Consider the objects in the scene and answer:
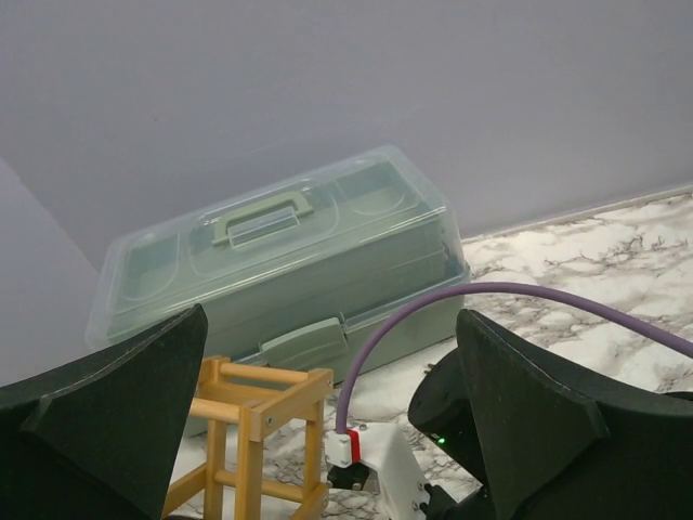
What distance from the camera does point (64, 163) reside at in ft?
1.877

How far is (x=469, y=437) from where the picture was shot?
0.214 meters

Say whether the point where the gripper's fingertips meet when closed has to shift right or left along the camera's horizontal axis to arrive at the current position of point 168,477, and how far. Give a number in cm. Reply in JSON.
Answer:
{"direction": "left", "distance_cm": 4.4}

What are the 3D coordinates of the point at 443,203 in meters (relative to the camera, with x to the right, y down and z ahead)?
(0.102, -0.068, 0.463)

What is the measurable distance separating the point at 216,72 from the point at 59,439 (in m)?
0.543

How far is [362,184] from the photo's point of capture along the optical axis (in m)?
0.518

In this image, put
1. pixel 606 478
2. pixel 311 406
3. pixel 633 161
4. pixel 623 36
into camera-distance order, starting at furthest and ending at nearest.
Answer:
pixel 633 161 → pixel 623 36 → pixel 311 406 → pixel 606 478

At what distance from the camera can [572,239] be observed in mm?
668

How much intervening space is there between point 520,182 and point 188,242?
50.5 centimetres

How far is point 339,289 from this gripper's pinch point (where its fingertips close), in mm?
316

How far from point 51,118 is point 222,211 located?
9.87 inches

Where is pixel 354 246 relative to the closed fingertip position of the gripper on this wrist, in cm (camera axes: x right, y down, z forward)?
(1.1, -3.8, 29.5)

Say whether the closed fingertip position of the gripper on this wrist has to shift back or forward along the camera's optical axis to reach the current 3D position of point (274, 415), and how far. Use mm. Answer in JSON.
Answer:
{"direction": "forward", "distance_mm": 142}

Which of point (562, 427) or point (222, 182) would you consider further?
point (222, 182)

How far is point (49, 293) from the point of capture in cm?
56.7

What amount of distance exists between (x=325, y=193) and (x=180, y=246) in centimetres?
18.3

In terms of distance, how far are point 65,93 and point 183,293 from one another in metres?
0.315

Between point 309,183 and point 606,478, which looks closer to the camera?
point 606,478

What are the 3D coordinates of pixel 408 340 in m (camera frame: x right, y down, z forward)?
(0.075, 0.097, 0.544)

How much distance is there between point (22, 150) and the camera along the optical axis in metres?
0.554

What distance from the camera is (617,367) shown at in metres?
0.494

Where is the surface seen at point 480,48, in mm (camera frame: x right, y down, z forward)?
(168, -281, 545)

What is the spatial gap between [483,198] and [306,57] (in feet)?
1.139

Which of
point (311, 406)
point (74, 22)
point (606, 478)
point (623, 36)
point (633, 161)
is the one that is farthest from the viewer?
point (633, 161)

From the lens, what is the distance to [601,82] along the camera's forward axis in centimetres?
58.9

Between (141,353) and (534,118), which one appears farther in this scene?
(534,118)

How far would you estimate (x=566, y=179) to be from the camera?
2.230ft
